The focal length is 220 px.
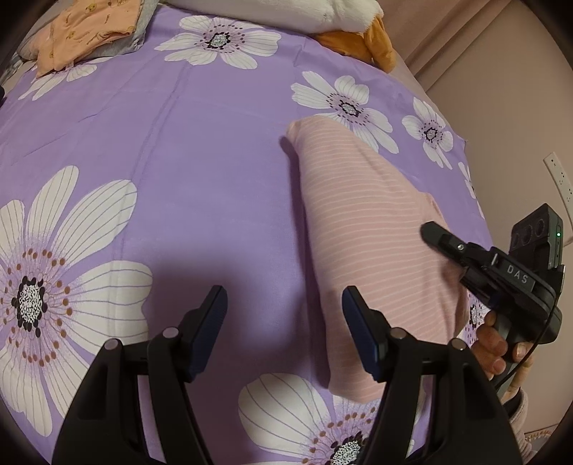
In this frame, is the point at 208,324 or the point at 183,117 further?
the point at 183,117

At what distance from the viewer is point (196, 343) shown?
0.232ft

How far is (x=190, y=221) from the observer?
0.522ft

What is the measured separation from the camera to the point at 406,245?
148mm

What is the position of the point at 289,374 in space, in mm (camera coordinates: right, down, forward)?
(2, 104, 139)

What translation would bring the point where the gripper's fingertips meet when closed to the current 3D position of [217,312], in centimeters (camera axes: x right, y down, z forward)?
(-3.3, 0.3, -3.4)

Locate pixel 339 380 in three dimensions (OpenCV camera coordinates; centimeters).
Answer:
(3.5, 9.7, 11.9)

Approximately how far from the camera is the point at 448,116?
95.4cm

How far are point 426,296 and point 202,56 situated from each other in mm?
457

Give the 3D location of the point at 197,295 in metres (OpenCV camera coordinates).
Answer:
(-0.063, 0.043, 0.140)

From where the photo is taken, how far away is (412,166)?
14.24 inches

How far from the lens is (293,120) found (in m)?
0.268

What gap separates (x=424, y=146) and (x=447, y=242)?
0.455 meters

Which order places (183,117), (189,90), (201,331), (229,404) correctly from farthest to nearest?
(189,90), (183,117), (229,404), (201,331)

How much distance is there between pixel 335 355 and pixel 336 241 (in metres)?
0.078

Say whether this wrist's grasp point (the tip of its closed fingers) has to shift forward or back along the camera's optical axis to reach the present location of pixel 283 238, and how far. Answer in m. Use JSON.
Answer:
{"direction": "forward", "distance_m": 0.054}

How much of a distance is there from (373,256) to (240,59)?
39.9 cm

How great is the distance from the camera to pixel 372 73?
1.258 ft

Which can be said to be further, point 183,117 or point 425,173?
point 425,173

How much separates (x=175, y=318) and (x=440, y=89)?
1.718m

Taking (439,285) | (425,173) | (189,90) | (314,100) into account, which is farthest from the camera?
(425,173)

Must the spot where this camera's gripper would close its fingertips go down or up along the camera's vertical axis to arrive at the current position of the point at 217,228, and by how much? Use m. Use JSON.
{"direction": "up", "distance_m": 0.040}

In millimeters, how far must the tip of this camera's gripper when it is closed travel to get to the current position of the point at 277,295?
34

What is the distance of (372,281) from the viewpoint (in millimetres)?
133

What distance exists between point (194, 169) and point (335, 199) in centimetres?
12.5

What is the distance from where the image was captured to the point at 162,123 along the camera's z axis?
7.33 inches

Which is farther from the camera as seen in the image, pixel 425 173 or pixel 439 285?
pixel 425 173
